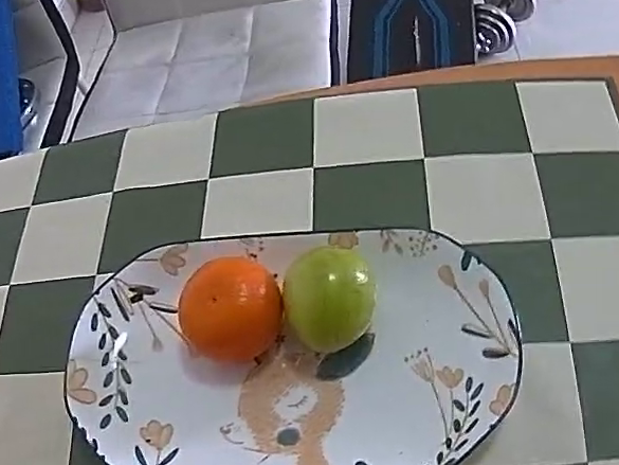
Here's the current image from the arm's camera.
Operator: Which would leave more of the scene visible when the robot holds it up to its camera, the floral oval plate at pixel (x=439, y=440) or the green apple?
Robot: the green apple
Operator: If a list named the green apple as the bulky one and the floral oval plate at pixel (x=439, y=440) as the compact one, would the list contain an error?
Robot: yes
